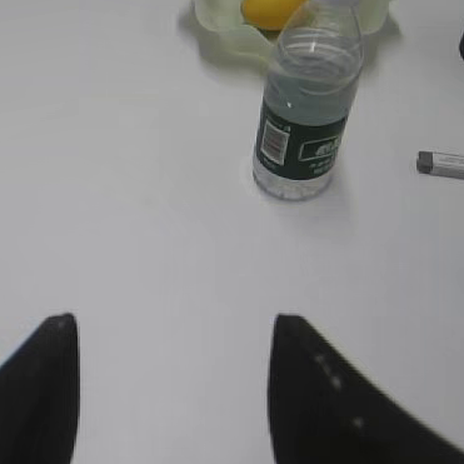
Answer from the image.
Q: Sweeping left in the camera image, does the gripper travel away from or toward the eraser?
A: away from
Q: Someone behind the camera is looking at the bottle at 315,65. Which way should they turn their head to see the eraser, right or left?
A: right
